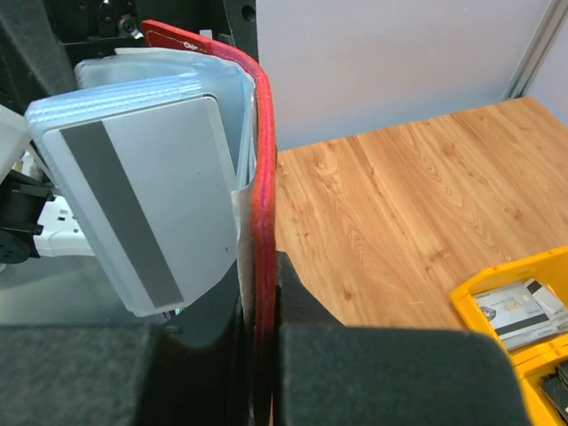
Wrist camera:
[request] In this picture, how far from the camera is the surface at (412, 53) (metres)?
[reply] Approximately 0.749 m.
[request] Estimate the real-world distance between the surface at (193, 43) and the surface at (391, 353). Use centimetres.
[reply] Approximately 13.6 cm.
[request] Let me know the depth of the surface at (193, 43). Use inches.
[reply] Approximately 5.5 in.
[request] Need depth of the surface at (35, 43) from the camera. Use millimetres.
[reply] Approximately 148 mm.
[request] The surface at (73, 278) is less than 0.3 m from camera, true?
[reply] No.
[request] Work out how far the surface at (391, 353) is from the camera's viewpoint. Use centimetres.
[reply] Approximately 3.3 cm.
